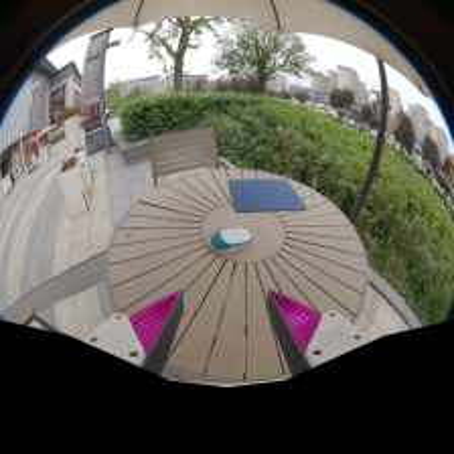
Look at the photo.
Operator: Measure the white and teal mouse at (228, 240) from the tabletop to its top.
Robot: 0.028 m
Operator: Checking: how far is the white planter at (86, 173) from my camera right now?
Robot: 2.031 m
